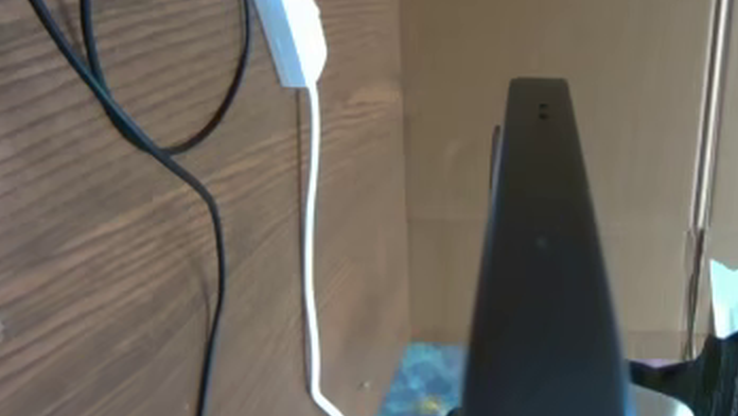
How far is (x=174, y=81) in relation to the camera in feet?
1.45

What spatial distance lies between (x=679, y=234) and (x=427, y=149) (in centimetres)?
39.1

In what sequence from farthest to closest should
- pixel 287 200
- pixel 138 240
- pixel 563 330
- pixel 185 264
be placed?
pixel 287 200
pixel 185 264
pixel 138 240
pixel 563 330

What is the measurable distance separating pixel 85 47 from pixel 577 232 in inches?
13.27

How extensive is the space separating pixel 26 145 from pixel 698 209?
0.86 m

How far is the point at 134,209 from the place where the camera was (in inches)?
16.20

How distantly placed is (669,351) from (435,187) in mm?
441

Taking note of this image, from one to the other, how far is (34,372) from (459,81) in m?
0.73

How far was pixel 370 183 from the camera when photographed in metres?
0.85

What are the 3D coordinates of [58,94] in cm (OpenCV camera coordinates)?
(-14.2, -5.3, 35.1)

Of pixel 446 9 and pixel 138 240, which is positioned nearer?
pixel 138 240

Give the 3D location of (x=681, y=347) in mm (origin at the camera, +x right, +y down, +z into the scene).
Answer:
(481, 216, 1000)

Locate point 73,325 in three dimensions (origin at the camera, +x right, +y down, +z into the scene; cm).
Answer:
(-14.2, 5.7, 36.8)

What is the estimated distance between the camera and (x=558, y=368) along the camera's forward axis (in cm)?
6.4

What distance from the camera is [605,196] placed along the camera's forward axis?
3.153 ft

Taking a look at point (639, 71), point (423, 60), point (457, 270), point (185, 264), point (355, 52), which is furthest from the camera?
point (457, 270)

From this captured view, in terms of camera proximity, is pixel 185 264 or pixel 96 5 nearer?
pixel 96 5

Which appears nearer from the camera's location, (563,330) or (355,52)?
(563,330)

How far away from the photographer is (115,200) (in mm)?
395

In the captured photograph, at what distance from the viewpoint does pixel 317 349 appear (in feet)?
2.24

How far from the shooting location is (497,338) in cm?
6.8

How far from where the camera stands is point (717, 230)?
931mm

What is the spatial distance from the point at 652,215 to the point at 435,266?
13.22 inches
